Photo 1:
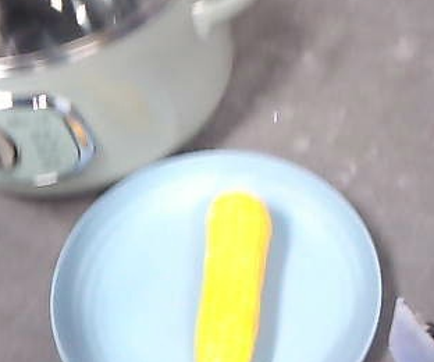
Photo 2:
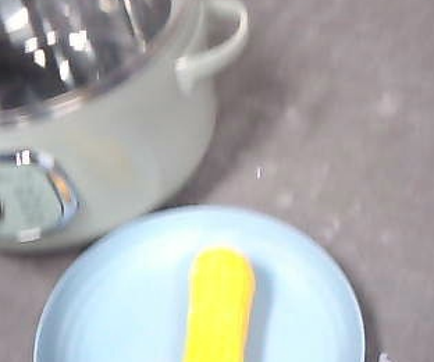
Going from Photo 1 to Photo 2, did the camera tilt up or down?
up

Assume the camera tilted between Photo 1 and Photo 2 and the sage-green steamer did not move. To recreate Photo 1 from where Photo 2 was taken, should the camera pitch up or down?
down

